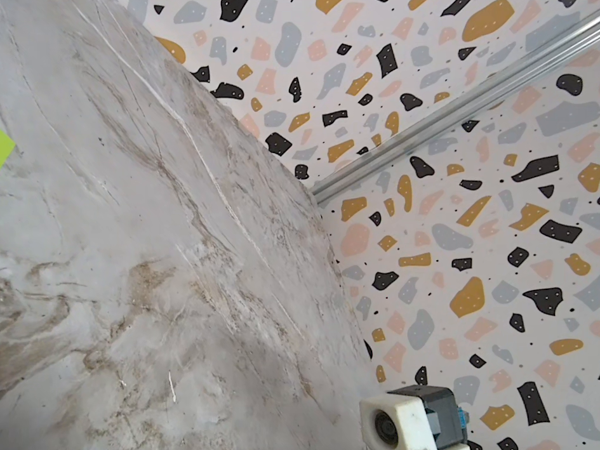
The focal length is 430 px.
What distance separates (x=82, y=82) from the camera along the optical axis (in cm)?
32.0

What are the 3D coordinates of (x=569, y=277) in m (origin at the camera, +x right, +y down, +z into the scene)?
(0.358, 0.076, 0.723)

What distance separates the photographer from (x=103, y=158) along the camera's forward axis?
0.30 meters

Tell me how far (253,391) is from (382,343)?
0.47 m

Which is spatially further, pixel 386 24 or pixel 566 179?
pixel 566 179

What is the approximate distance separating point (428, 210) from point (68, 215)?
68.1 centimetres

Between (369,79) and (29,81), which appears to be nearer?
(29,81)

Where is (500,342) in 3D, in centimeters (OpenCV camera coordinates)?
(27.9, 16.8, 72.1)

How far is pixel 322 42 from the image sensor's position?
25.77 inches

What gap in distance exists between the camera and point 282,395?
38.8cm

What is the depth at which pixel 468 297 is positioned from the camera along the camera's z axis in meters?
0.76

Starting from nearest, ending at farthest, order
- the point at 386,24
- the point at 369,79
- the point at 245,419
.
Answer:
the point at 245,419
the point at 386,24
the point at 369,79

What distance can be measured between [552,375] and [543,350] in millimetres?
32

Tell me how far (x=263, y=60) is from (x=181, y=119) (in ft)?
0.71

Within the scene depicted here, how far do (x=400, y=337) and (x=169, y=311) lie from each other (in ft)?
1.82

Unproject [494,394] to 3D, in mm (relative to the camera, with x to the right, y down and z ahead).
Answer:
(269, 235, 698)

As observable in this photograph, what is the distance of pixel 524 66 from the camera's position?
0.82 meters

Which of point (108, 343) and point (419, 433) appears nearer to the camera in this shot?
point (108, 343)

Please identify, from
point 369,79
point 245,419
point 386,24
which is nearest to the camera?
point 245,419

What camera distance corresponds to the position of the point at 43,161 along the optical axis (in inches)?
9.52

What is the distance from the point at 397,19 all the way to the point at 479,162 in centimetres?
27.4

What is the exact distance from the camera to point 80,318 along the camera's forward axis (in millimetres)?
213

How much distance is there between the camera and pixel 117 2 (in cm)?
44.7
